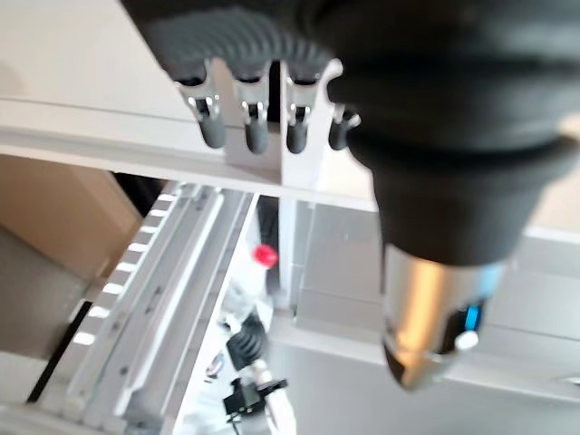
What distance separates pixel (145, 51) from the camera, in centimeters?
approx. 38.8 centimeters

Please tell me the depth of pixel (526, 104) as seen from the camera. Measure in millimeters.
approx. 53 millimeters

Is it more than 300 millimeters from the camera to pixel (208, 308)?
yes

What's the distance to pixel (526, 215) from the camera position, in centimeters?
approx. 7.1 centimeters

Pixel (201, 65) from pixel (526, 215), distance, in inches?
approx. 4.2 inches

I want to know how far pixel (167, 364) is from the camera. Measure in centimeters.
approx. 44.6 centimeters

